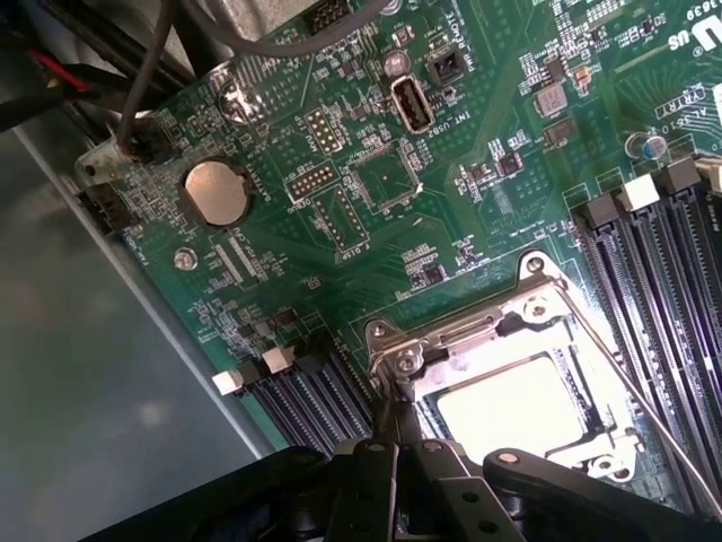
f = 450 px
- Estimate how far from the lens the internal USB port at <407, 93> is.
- 11.5 cm, roughly.
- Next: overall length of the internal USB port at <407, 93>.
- 1.5 cm.
